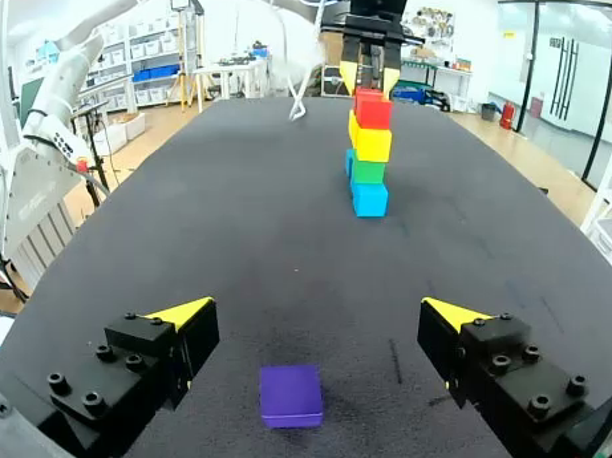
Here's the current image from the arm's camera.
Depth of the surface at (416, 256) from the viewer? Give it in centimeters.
The surface at (416, 256) sits about 24.6 centimeters away.
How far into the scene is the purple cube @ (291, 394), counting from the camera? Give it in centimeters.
The purple cube @ (291, 394) sits about 12.2 centimeters away.
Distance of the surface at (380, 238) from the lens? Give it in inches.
It's 10.5 inches away.
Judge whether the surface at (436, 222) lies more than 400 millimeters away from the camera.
no
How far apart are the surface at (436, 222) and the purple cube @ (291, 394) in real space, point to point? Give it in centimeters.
approx 24.1 centimeters
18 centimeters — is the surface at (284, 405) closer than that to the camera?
yes
